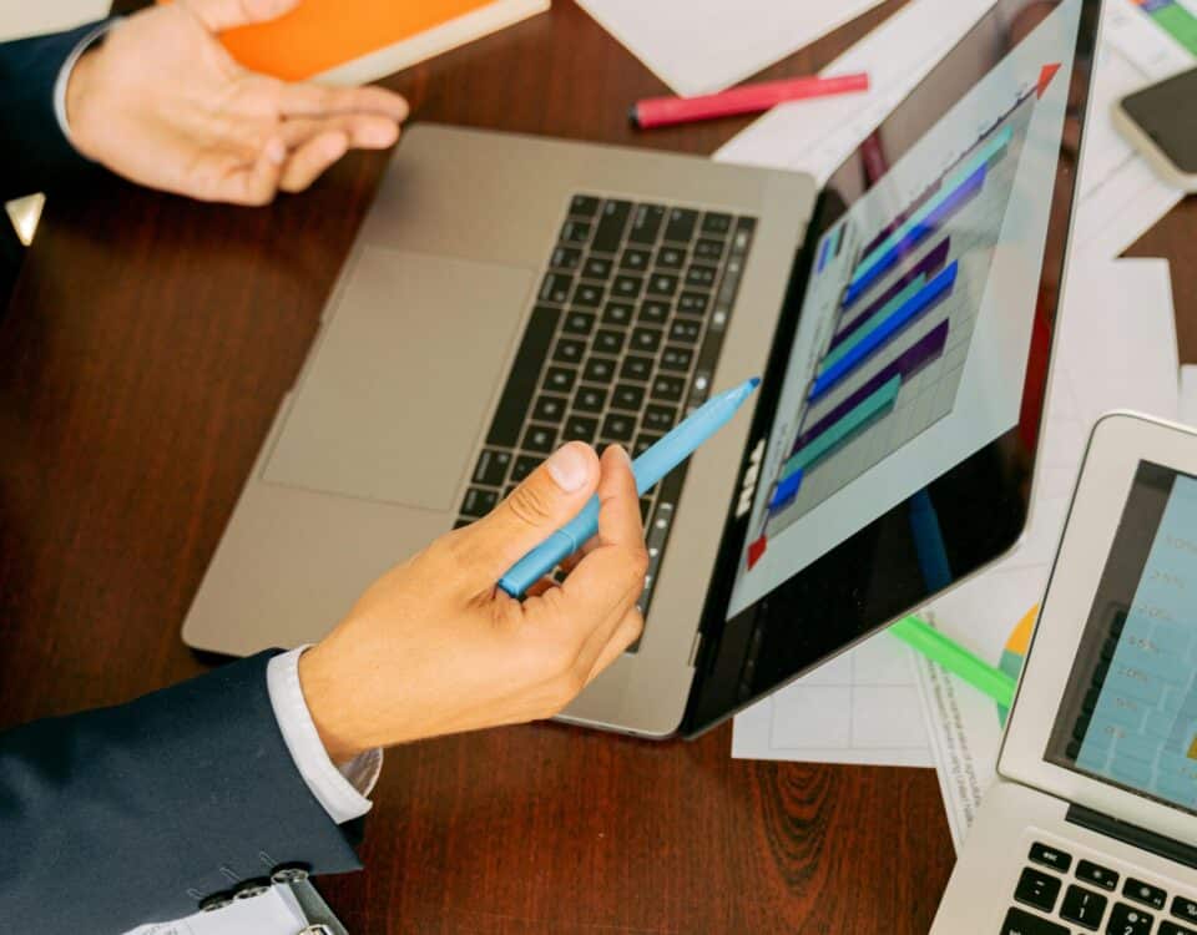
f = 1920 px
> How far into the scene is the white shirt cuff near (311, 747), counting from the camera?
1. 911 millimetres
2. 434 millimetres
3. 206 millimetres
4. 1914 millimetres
1.
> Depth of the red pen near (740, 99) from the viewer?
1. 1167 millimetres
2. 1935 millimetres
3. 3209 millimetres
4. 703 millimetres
1.
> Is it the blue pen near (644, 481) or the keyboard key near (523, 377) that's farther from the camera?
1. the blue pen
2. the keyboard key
2.
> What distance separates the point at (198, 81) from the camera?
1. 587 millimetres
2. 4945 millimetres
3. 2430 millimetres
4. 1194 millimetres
4.
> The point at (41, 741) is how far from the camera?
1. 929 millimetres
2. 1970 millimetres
1.
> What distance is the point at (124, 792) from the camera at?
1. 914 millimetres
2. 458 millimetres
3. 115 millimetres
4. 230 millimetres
1.
